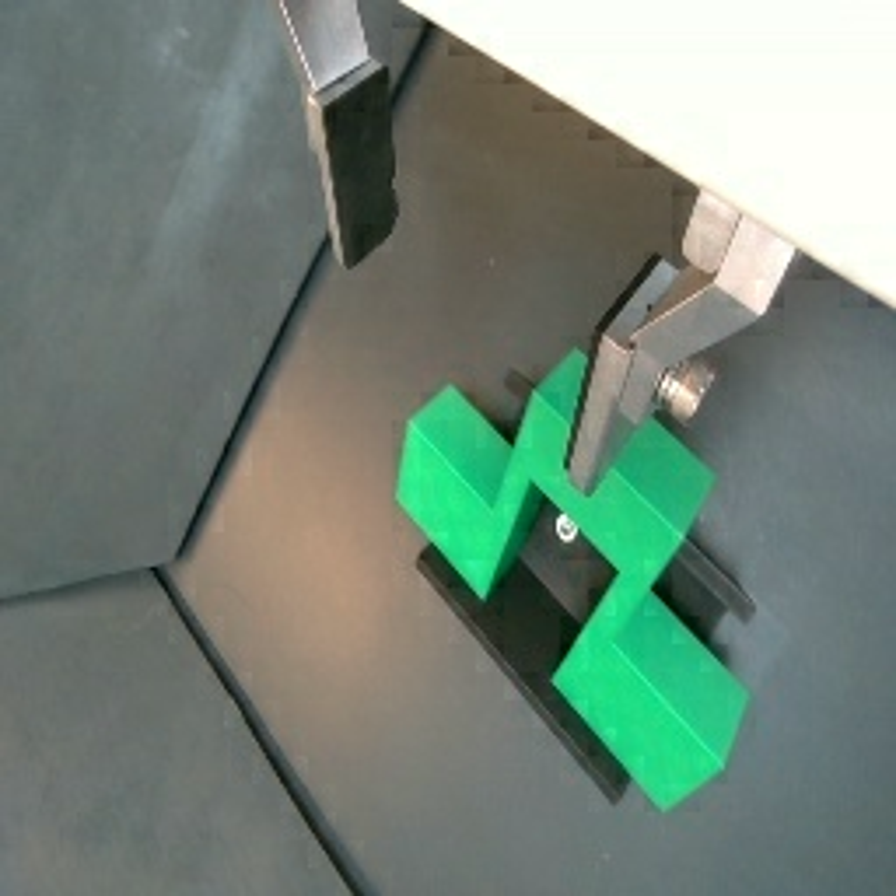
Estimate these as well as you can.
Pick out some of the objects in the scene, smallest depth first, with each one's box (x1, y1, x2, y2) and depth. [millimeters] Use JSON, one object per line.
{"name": "green zigzag block", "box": [399, 350, 749, 808], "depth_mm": 209}
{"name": "black plastic holder", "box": [416, 371, 756, 805], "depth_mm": 266}

